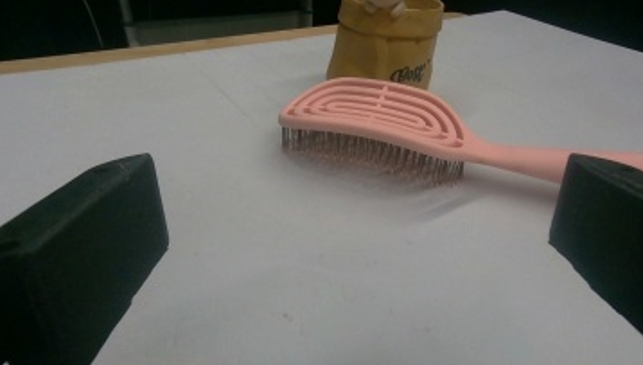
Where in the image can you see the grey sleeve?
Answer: The camera can't see the grey sleeve from here.
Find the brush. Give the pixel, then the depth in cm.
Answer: column 381, row 124, 22 cm
